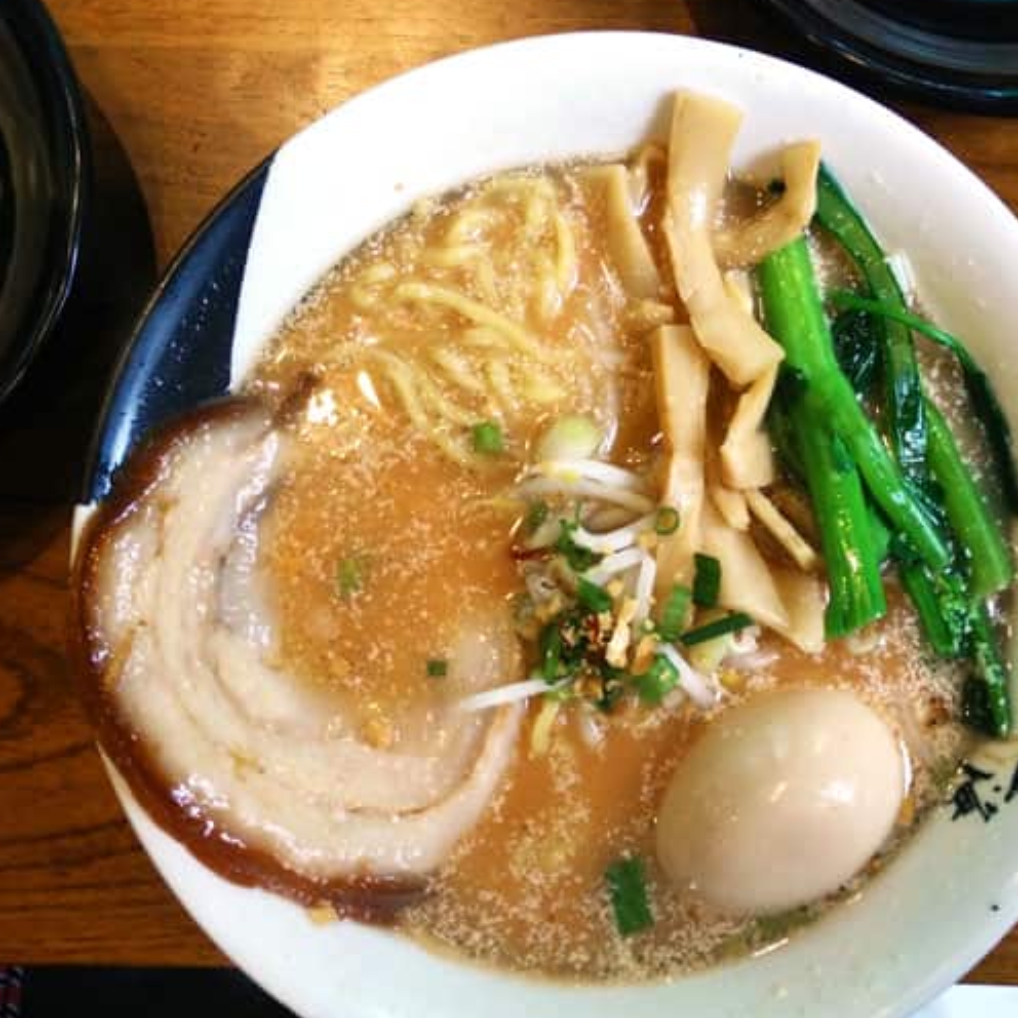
**Question:** Please report the distance between the lens and the chashu pork slice at (257, 713).
A) 38 centimeters
B) 75 centimeters
**Answer:** A

**Question:** Please report the distance between the lens and the bowl of ramen at (608, 575).
A) 38 centimeters
B) 26 centimeters
**Answer:** A

**Question:** Would a 4.7 centimeters slot accommodate the chashu pork slice at (257, 713) widthwise?
A) No
B) Yes
**Answer:** A

